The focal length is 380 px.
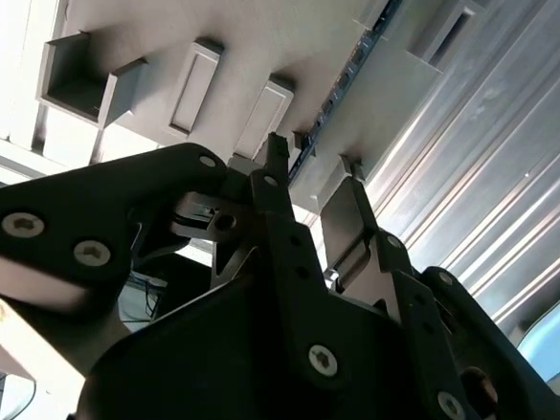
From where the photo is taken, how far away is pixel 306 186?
0.876 feet

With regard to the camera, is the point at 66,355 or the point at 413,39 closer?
the point at 66,355

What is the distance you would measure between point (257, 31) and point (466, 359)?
0.192 meters

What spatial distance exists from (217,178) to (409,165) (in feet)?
0.616

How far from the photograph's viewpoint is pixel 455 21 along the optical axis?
18.9cm

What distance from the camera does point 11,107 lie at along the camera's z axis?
0.823 ft

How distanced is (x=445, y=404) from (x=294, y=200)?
0.211 m

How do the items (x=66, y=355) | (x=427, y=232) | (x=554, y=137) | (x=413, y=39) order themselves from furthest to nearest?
(x=427, y=232) > (x=554, y=137) > (x=413, y=39) > (x=66, y=355)

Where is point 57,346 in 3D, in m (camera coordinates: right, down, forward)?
(-0.037, 0.023, 0.063)

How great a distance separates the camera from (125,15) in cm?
21.2

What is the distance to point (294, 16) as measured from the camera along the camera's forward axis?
0.209 m

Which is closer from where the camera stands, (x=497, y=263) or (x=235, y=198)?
(x=235, y=198)

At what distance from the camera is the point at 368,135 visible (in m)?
0.246

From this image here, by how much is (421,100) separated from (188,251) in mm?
207

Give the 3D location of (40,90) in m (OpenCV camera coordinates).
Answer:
(-0.127, -0.063, 0.198)

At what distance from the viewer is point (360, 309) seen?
0.088 m

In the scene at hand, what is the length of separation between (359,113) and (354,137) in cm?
1.6

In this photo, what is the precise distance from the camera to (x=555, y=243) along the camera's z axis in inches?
11.56

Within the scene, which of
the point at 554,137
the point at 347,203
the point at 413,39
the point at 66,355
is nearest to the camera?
the point at 66,355

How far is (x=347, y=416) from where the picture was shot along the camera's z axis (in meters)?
0.065

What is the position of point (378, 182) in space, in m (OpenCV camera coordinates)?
(0.071, -0.020, 0.271)

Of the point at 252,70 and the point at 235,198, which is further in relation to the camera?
the point at 252,70
